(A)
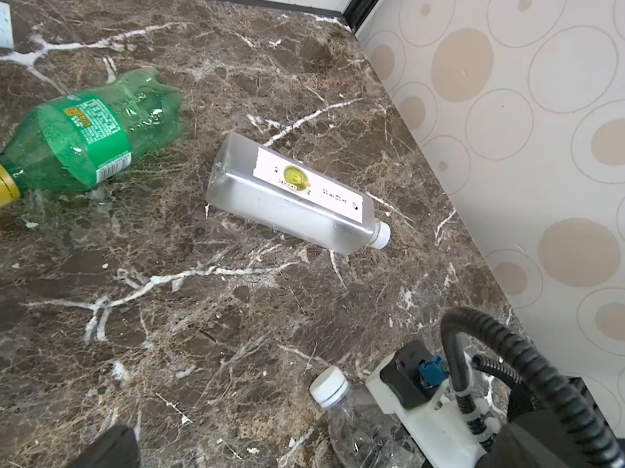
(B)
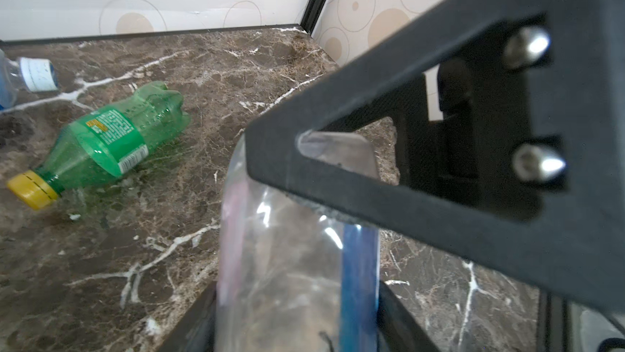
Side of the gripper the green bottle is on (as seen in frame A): left
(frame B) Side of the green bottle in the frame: left.
